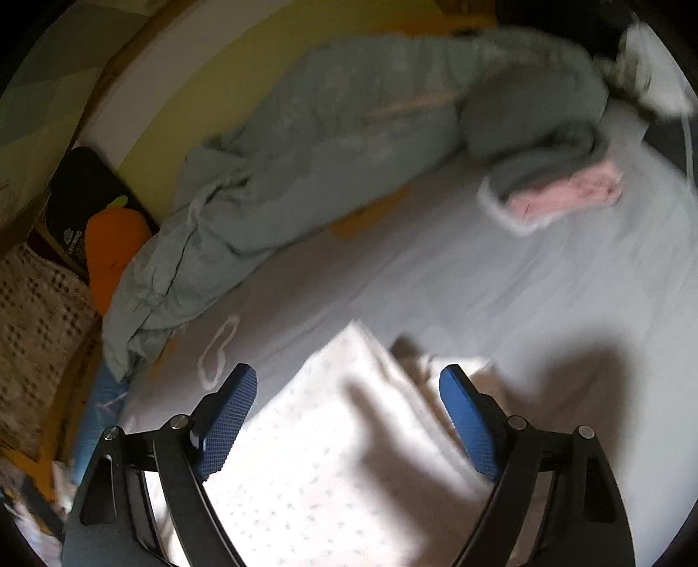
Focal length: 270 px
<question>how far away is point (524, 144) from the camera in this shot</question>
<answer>About 16.9 centimeters.</answer>
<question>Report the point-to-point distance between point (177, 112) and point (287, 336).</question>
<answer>About 93.7 centimeters.</answer>
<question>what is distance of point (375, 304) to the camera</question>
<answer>About 25.4 centimeters.</answer>
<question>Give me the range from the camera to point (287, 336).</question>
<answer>About 31.0 centimeters.</answer>
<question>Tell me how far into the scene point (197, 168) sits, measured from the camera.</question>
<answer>About 68.0 centimeters.</answer>
